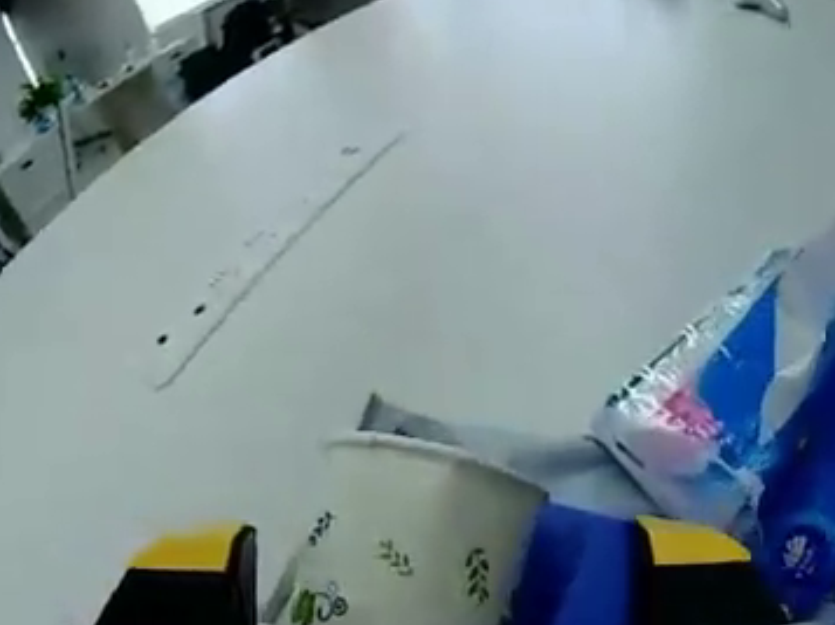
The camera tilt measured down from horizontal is 43 deg.
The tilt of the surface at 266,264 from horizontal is 0 deg.
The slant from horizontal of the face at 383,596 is 16 deg.
